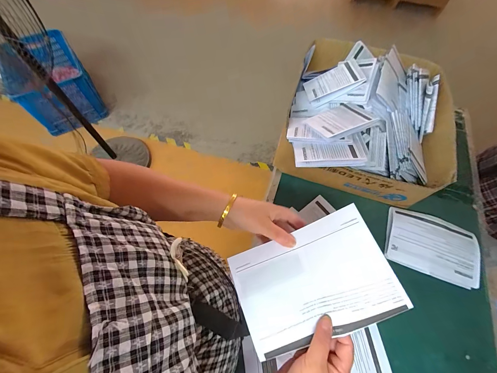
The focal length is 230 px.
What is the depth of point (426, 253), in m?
0.578
